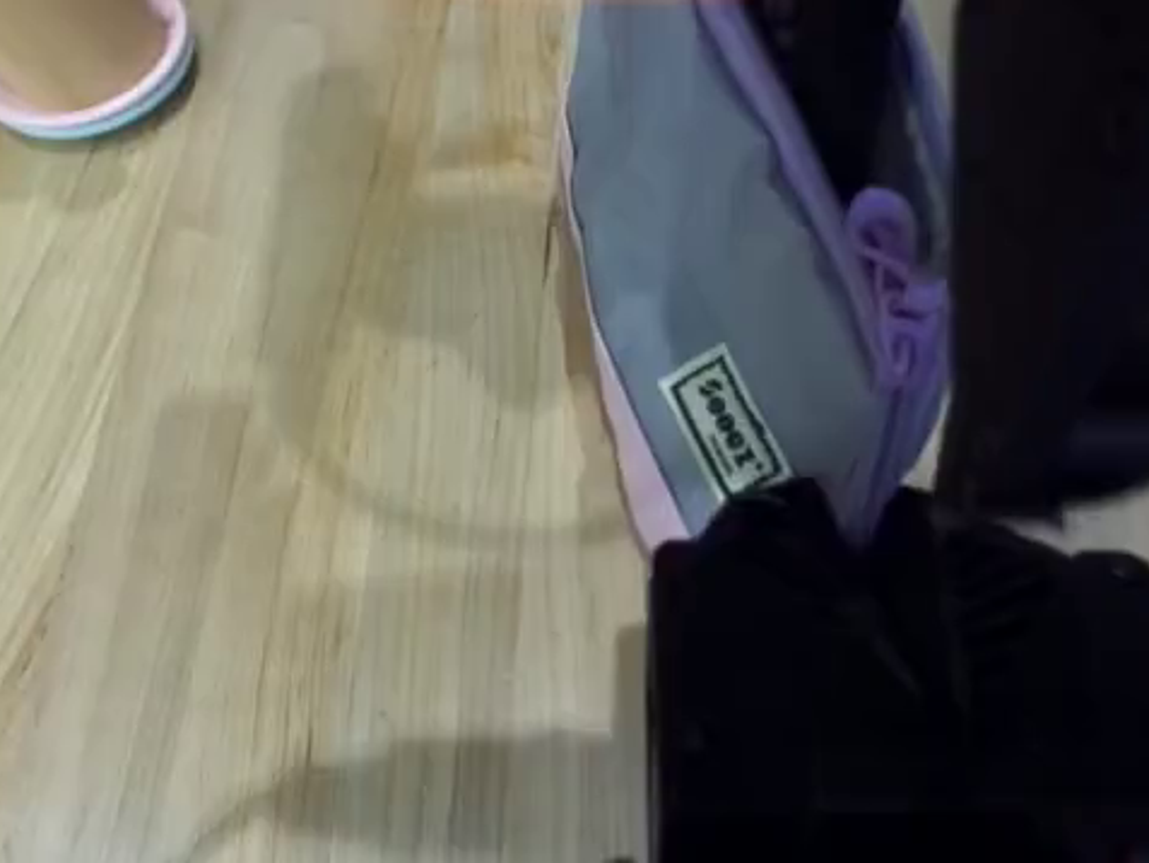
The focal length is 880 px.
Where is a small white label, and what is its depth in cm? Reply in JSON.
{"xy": [738, 449], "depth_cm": 22.0}
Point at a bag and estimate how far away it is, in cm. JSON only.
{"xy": [769, 304], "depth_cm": 20.7}
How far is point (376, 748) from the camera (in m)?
0.239
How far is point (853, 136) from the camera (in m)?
0.195
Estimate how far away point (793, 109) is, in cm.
19.7
